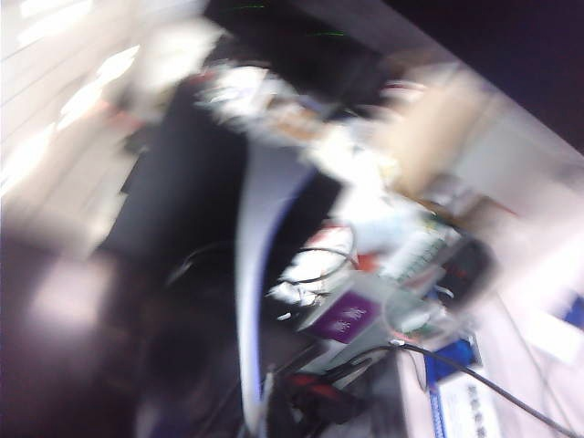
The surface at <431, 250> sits 664 mm from the camera.
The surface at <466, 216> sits 653 mm from the camera.
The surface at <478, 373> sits 543 mm from the camera.
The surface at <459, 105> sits 594 mm from the camera.
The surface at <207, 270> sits 757 mm from the camera.
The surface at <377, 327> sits 688 mm from the camera.
